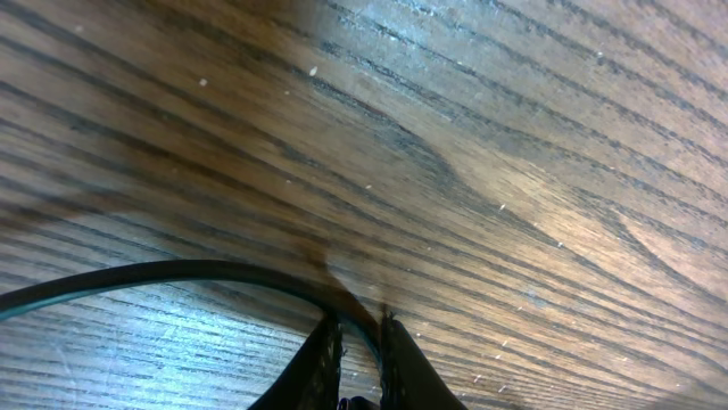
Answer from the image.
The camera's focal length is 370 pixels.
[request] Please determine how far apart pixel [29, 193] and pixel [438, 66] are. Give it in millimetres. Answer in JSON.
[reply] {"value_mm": 80}
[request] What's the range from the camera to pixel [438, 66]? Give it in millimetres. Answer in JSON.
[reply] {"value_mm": 73}
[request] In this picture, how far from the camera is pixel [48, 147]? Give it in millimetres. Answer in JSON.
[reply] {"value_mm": 64}
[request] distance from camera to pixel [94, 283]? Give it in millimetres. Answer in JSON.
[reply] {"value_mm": 75}
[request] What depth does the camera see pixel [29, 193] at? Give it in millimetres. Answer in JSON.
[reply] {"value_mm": 67}
